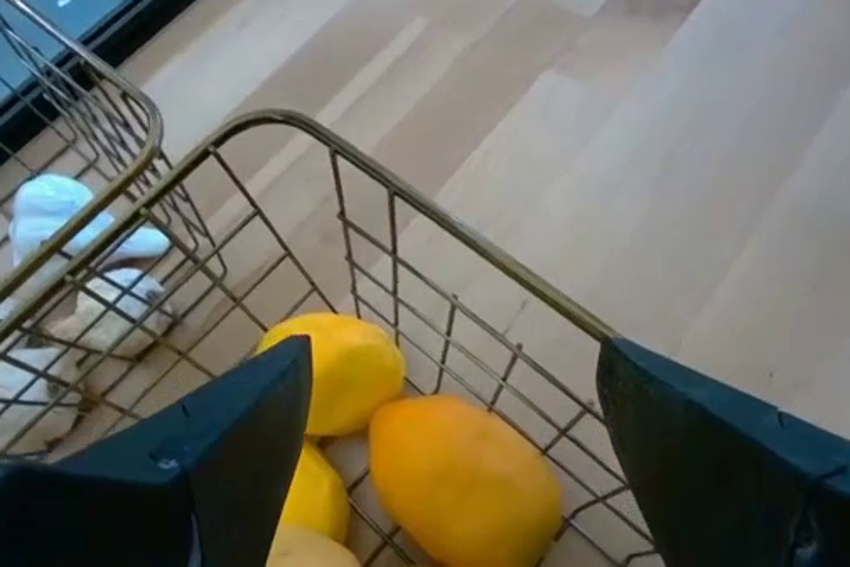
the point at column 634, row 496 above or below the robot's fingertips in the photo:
below
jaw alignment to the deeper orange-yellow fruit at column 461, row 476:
right 1.5 cm, down 7.9 cm
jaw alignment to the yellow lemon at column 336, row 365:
left 3.1 cm, down 5.2 cm
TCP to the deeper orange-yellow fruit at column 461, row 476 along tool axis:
5.9 cm
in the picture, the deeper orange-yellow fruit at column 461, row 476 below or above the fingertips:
below
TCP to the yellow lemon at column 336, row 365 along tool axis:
8.9 cm
